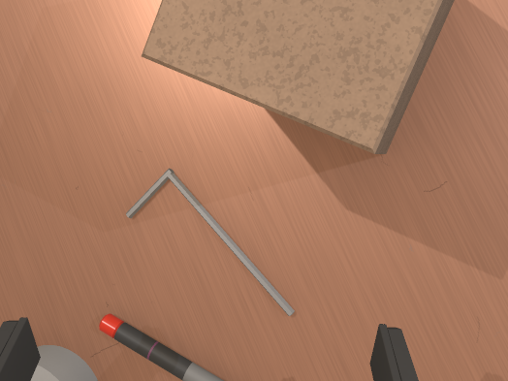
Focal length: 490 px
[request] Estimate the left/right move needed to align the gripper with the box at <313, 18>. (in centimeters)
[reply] Right: 2.4 centimeters.
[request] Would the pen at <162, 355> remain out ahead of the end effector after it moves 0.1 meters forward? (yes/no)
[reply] No.
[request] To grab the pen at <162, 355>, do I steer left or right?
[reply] Left.
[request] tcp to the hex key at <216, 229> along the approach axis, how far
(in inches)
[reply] 3.4 inches.
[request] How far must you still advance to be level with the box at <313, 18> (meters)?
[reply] 0.026 meters.
